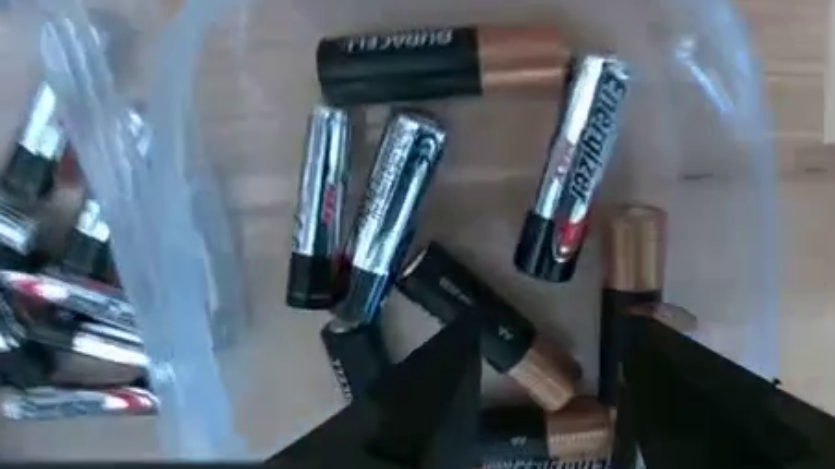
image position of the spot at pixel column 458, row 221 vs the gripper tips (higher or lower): higher
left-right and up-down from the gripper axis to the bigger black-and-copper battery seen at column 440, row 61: left: 1 inch / up: 2 inches
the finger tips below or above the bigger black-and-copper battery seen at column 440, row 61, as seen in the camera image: below
